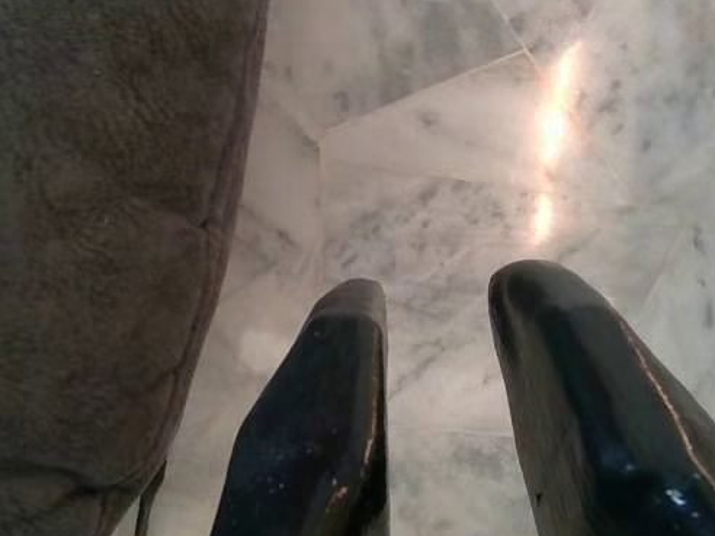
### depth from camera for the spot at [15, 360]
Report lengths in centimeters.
12 centimeters from the camera.

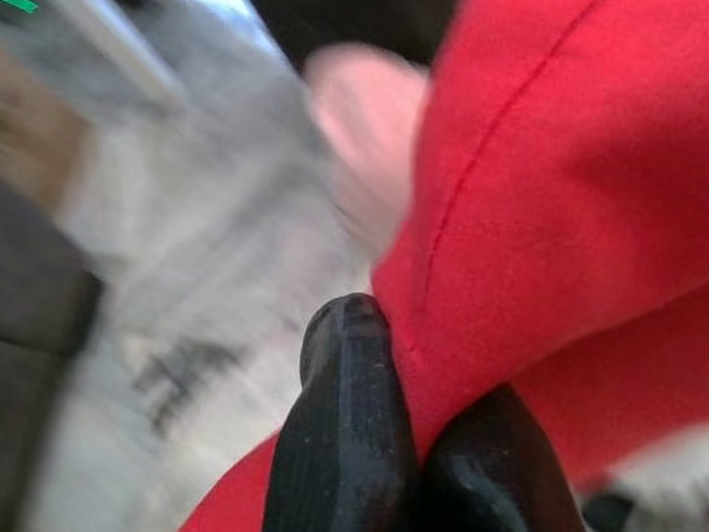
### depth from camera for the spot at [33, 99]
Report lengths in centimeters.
91 centimeters from the camera.

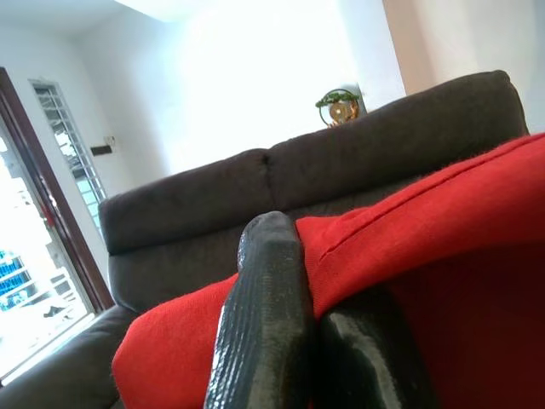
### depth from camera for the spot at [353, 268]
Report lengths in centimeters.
6 centimeters from the camera.

